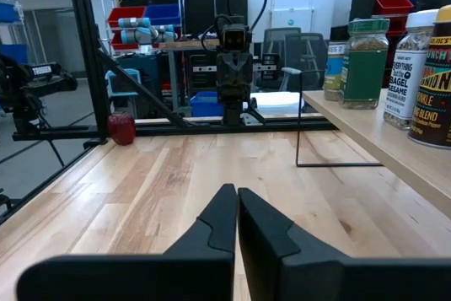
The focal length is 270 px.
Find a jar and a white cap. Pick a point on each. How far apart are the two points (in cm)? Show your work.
Jar: at (366, 48), depth ≈ 32.9 cm
White cap: at (422, 18), depth ≈ 24.3 cm
Gap across the image ≈ 0.6 cm
Depth gap = 32.9 - 24.3 = 8.6 cm
Distance = sqrt(gap across the image^2 + depth gap^2) = sqrt(0.6^2 + 8.6^2) = 8.6 cm
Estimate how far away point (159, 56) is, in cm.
253.7
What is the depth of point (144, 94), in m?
0.73
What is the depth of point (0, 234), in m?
0.39
